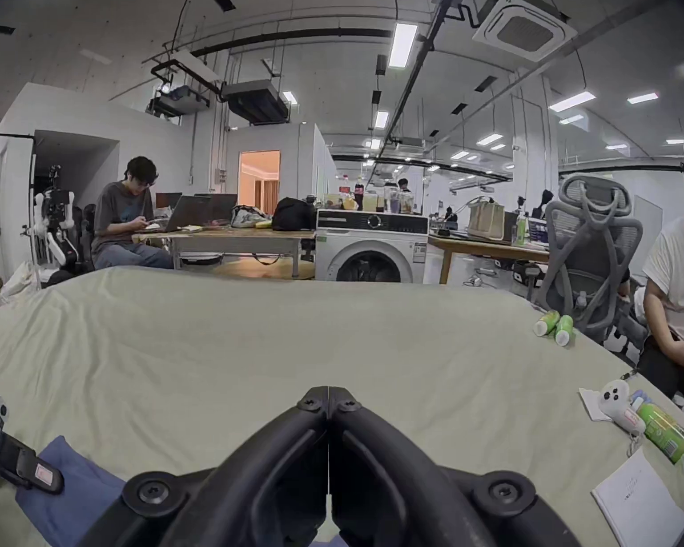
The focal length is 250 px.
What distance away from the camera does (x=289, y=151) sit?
5.704 meters

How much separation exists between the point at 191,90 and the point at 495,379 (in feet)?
20.725

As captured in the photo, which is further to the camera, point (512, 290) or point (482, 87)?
point (482, 87)

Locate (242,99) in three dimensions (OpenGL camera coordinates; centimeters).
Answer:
(-202.0, 364.1, -419.5)

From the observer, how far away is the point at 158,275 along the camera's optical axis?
0.881 metres

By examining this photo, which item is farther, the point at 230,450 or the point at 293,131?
the point at 293,131

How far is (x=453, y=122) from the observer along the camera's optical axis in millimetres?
7147

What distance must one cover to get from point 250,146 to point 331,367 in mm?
6611

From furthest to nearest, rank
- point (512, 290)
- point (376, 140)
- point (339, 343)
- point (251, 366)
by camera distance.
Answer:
point (376, 140), point (512, 290), point (339, 343), point (251, 366)

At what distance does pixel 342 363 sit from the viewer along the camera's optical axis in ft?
1.414

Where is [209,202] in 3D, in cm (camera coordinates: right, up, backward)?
(-77.1, 42.3, -130.9)

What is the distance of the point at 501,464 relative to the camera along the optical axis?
0.207 m

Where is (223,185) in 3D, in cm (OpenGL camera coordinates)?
(-298.6, 226.8, -572.2)

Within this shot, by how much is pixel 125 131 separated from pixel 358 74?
246.51 inches

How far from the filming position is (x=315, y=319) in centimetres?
61.2

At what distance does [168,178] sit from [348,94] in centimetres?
582.7

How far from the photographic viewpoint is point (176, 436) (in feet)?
0.725

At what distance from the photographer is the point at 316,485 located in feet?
0.246

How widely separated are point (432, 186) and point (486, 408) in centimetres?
817.9

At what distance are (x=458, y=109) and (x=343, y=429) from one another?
31.449 ft

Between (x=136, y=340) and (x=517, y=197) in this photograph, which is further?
(x=517, y=197)

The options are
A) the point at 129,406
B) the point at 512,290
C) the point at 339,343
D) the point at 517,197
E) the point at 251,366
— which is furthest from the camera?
the point at 517,197

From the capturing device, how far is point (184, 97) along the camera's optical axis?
3770mm
